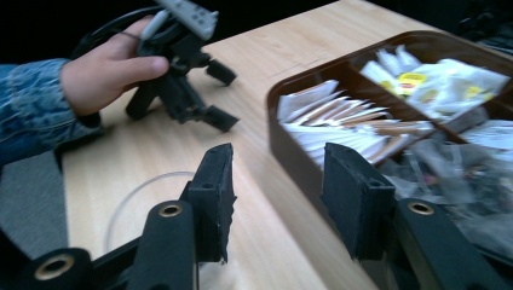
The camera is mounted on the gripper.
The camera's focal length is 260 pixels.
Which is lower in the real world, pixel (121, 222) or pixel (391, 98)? Pixel (121, 222)
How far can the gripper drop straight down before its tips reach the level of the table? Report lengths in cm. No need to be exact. 14 centimetres
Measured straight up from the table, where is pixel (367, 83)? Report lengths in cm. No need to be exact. 5 centimetres
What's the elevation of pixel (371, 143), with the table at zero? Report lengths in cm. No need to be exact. 5 centimetres
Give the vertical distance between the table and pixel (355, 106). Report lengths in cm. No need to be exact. 4 centimetres
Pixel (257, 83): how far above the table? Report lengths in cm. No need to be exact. 0 centimetres
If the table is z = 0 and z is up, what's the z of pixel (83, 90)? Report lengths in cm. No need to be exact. 8 centimetres
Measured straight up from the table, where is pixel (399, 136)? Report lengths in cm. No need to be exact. 5 centimetres
